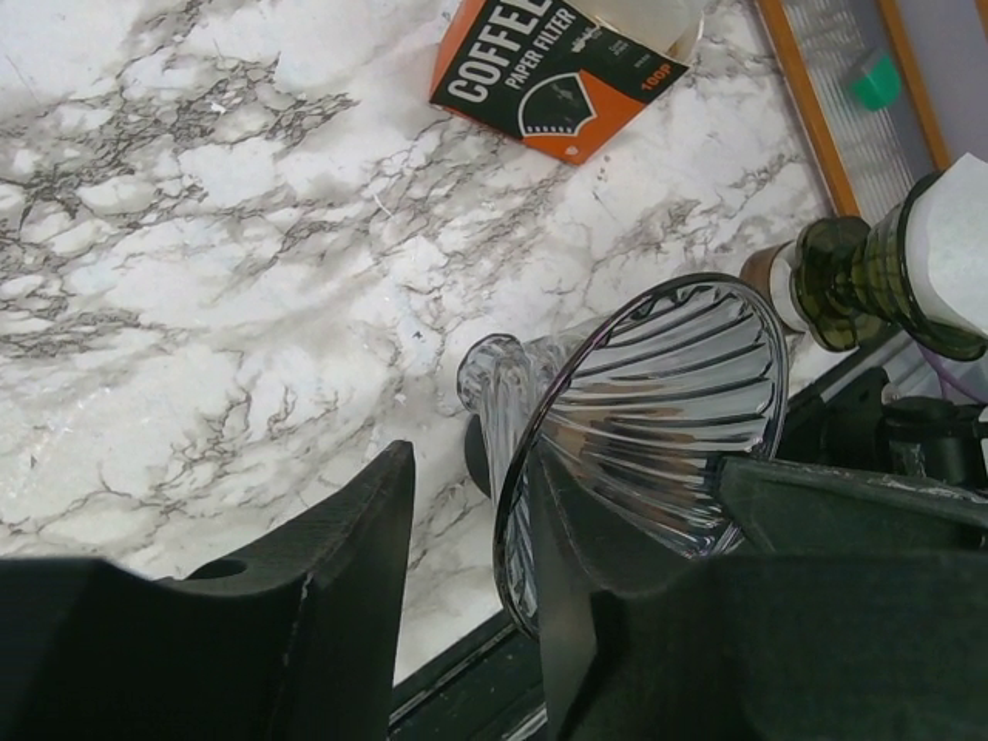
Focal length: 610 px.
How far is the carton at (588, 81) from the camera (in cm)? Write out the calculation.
Physical size ≈ 16.3 cm
Opposite edges: (433, 81), (675, 81)
Size in the image = 675 - 433 = 242 px
Distance from the camera = focal length * physical size / size in the image = 610 * 16.3 / 242 = 41.1 cm
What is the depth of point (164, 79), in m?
0.377
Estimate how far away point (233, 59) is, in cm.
39.4
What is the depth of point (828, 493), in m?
0.183
